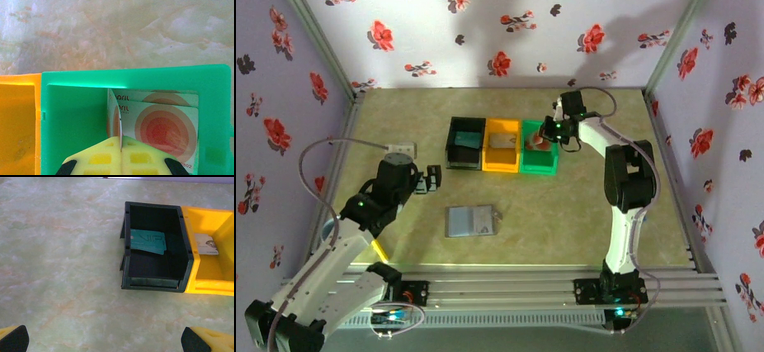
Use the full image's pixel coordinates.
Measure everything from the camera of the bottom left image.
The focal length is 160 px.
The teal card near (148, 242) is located 0.315m from the end effector's fingertips.
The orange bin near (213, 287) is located 0.288m from the end effector's fingertips.
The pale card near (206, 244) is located 0.386m from the end effector's fingertips.
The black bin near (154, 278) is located 0.216m from the end effector's fingertips.
